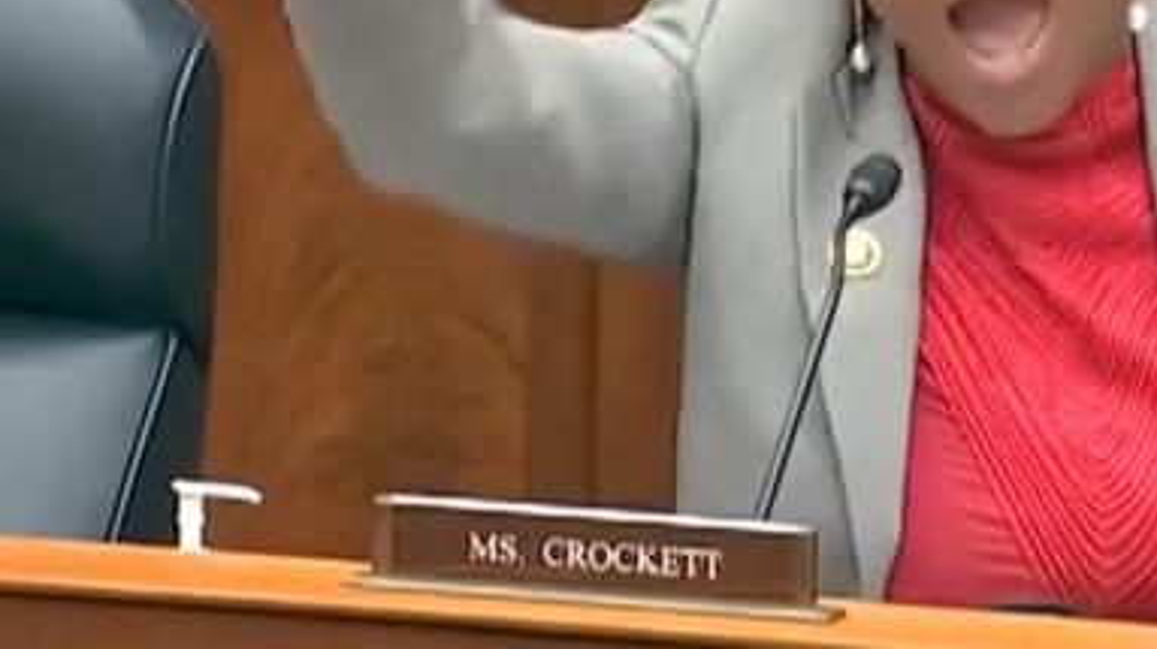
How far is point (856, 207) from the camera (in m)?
10.218
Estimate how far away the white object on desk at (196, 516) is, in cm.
1004.5
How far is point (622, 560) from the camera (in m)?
9.720
